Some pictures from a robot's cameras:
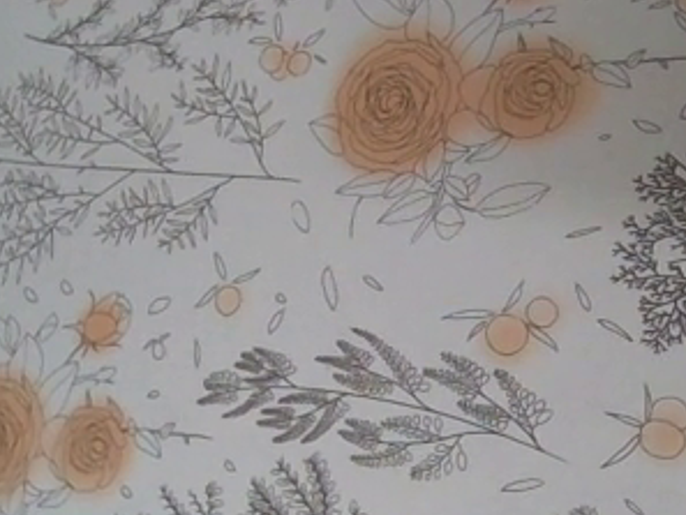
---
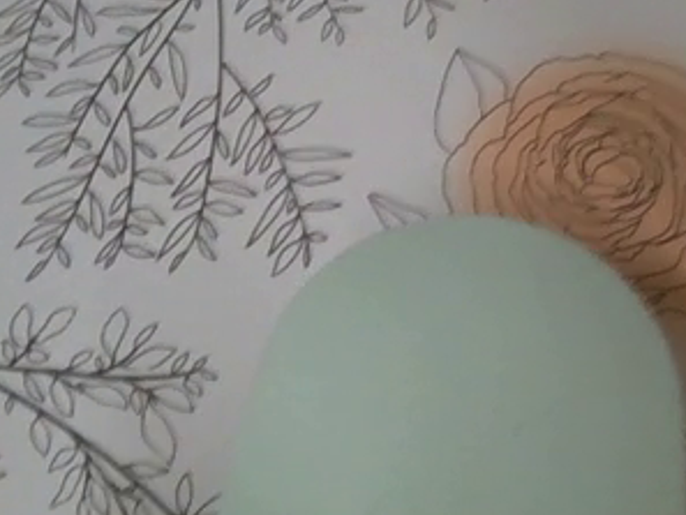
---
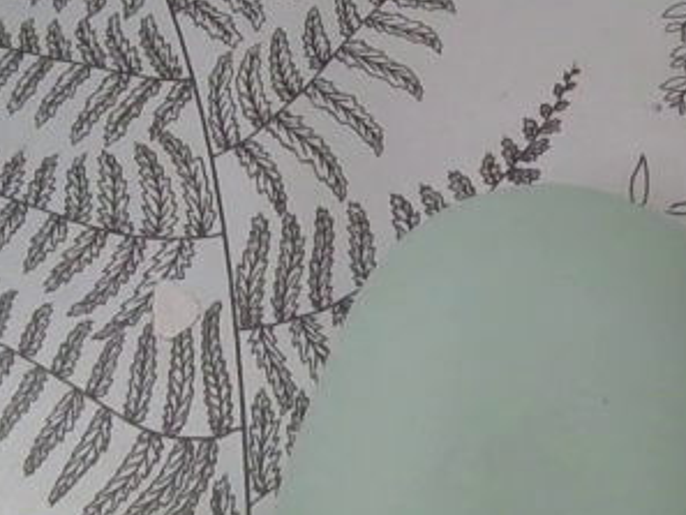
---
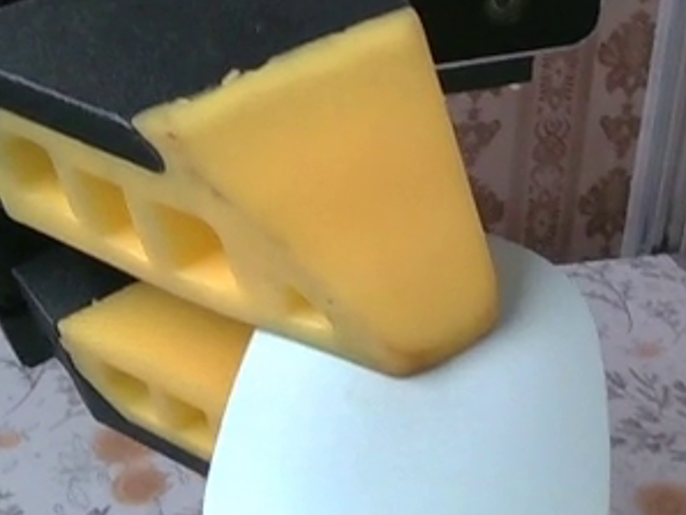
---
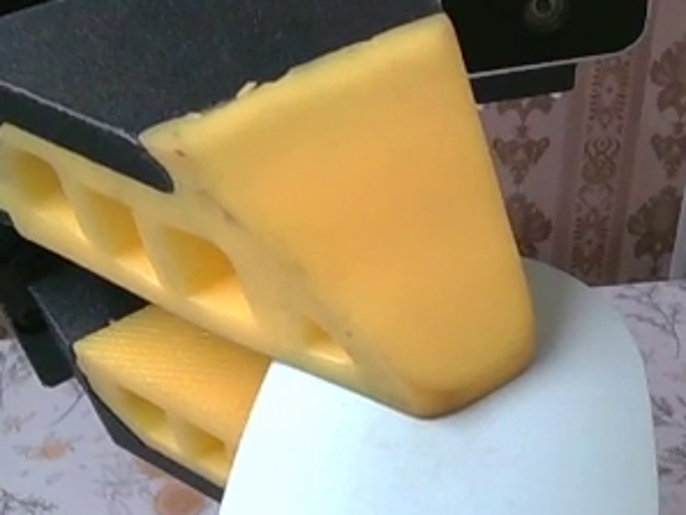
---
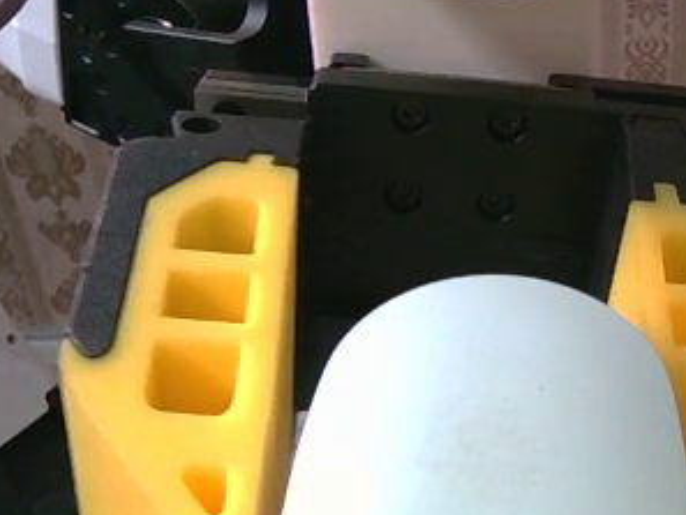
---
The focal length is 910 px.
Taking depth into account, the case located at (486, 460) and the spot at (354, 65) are 9.5 centimeters apart.
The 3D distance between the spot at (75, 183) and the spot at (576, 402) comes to 75.2 centimeters.
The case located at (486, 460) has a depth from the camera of 8.6 centimeters.
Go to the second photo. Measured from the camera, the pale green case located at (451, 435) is 7.8 centimeters away.
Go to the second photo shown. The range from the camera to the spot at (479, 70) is 12.3 centimeters.
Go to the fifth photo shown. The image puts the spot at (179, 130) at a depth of 8.5 centimeters.
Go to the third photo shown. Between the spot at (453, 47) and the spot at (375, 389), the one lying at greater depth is the spot at (453, 47).
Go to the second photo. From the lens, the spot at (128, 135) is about 12.6 centimeters away.
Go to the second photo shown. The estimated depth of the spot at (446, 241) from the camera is 8.7 centimeters.
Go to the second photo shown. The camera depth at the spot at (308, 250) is 11.6 centimeters.
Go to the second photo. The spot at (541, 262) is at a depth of 8.4 centimeters.
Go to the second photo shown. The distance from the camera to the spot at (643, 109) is 11.7 centimeters.
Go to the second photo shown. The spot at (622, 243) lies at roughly 11.0 centimeters from the camera.
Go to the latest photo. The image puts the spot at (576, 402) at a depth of 9.0 centimeters.
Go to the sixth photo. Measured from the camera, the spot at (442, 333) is 9.9 centimeters away.
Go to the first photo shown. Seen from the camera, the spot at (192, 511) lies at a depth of 27.0 centimeters.
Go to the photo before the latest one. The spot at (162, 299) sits 10.3 centimeters from the camera.
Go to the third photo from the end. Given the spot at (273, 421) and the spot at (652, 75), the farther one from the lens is the spot at (652, 75).
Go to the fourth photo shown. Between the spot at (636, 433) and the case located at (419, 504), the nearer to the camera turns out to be the case located at (419, 504).
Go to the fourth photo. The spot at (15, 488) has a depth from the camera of 50.0 centimeters.
